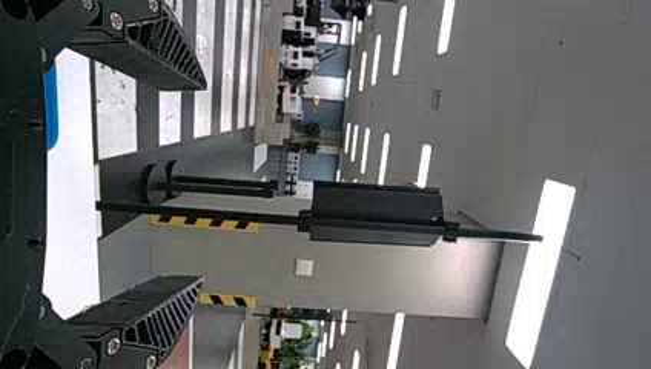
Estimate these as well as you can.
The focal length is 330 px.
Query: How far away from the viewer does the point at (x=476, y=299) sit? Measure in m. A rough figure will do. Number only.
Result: 2.6
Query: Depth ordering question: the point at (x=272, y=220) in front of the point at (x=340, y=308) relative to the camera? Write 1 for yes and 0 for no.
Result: 1
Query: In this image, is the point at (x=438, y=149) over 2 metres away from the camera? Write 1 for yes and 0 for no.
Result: 1
